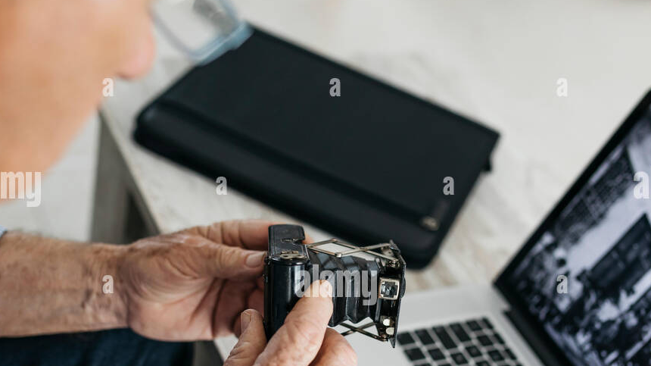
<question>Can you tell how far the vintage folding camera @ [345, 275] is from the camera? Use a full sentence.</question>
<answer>The distance between the lens and the vintage folding camera @ [345, 275] is 67.1 cm.</answer>
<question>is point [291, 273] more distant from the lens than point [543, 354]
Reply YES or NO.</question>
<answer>NO</answer>
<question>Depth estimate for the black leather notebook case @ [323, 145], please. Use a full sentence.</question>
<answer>The black leather notebook case @ [323, 145] lies at roughly 92.5 cm from the camera.</answer>
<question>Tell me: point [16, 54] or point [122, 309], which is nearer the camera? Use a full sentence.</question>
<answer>In this photo, of point [16, 54] and point [122, 309], the one closer to the camera is point [16, 54].</answer>
